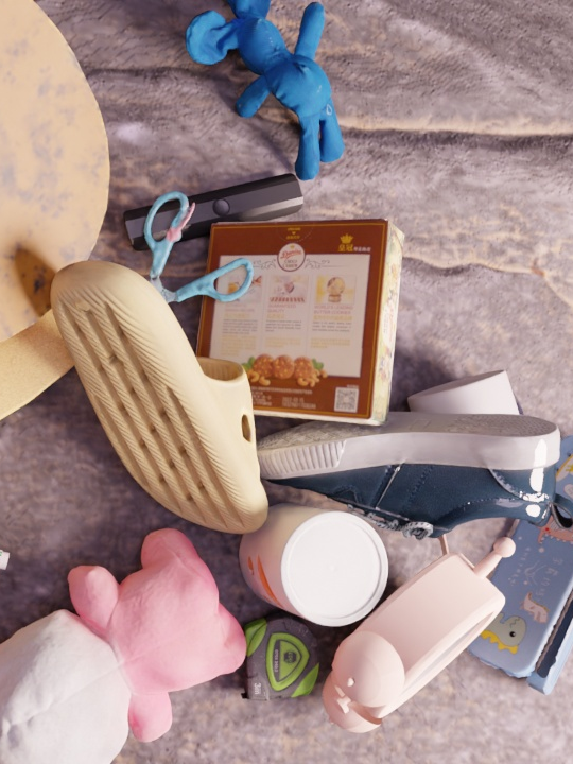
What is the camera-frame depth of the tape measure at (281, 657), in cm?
75.2
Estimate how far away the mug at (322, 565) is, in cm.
72.4
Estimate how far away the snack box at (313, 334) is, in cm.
72.8
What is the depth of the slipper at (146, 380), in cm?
68.1
